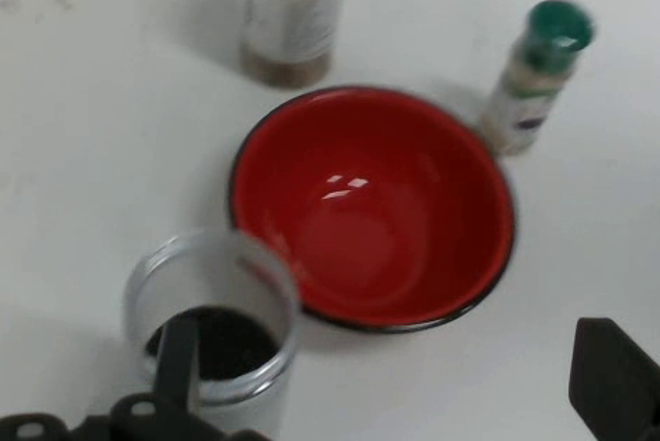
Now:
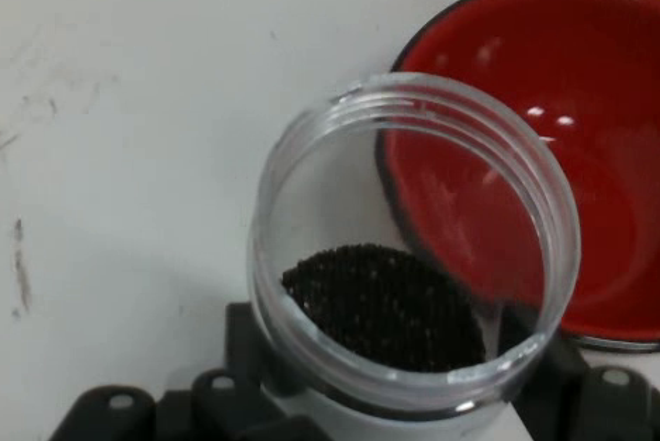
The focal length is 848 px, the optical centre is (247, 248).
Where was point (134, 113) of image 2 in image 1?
[49, 204]
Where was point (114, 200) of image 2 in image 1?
[43, 272]
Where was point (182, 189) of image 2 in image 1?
[93, 257]
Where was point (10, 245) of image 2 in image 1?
out of view
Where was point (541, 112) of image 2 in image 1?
[338, 176]
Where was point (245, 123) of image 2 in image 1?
[133, 203]
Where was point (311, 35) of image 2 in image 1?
[174, 133]
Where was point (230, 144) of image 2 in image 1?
[124, 220]
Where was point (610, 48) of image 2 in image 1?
[376, 131]
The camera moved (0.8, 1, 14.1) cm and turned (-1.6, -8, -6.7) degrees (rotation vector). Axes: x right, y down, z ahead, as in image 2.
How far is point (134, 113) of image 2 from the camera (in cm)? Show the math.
In image 1: (49, 204)
Lens distortion: small
Without the rotation = (49, 204) rotated by (1.6, 8, 6.7) degrees = (178, 166)
Shift in y = 166 - 113 = 53 px
Pixels from centre = 166 - 248 = -82 px
Depth = (focal length * move down - pixels from centre * move ahead) / shift = (848 * 1 - (-82) * 14.1) / 53 = (848 - (-1156.2)) / 53 = 2004.2 / 53 = 37.8 cm
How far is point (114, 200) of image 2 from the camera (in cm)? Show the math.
In image 1: (43, 272)
Lens distortion: small
Without the rotation = (43, 272) rotated by (1.6, 8, 6.7) degrees = (165, 231)
Shift in x = 165 - 114 = 51 px
Pixels from centre = 165 - 247 = -82 px
Depth = (focal length * move right - pixels from centre * move ahead) / shift = (848 * 0.8 - (-82) * 14.1) / 51 = (678.4 - (-1156.2)) / 51 = 1834.6 / 51 = 36.0 cm
